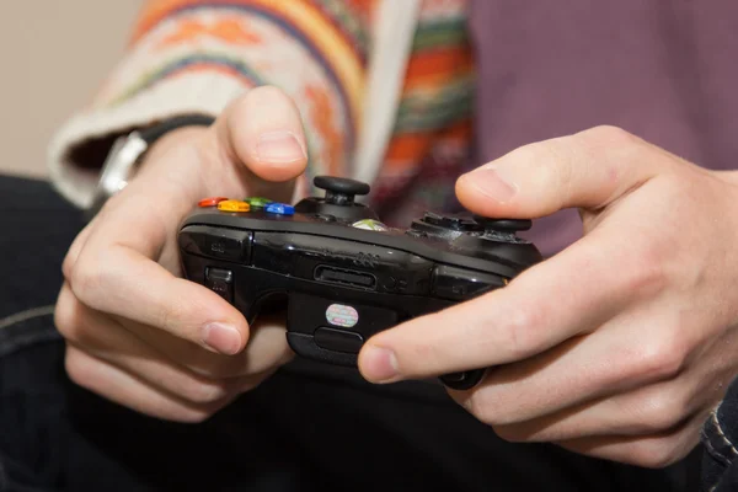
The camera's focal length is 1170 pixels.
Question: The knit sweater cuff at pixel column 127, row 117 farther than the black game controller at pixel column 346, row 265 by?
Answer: 0.163 metres

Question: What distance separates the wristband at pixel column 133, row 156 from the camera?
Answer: 0.530 metres

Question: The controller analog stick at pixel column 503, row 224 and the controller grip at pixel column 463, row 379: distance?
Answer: 0.053 metres

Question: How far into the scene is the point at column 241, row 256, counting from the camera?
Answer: 0.389 metres

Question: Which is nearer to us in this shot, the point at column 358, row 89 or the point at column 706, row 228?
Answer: the point at column 706, row 228

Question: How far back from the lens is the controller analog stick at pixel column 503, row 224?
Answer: 0.385 metres

